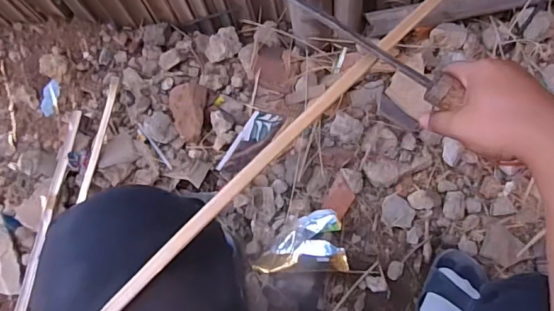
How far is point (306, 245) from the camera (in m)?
0.706
